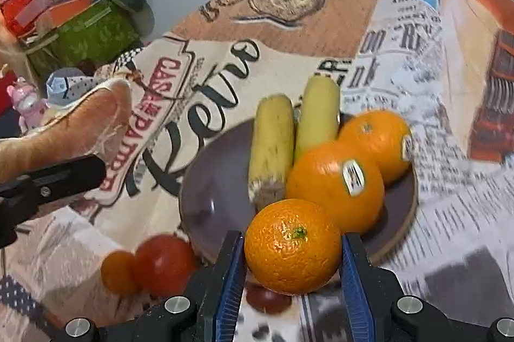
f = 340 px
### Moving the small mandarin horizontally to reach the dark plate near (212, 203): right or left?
left

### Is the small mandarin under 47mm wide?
yes

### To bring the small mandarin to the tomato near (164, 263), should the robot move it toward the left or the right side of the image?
left

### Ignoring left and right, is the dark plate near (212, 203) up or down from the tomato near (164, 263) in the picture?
up

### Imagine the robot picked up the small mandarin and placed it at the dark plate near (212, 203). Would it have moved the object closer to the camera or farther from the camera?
farther

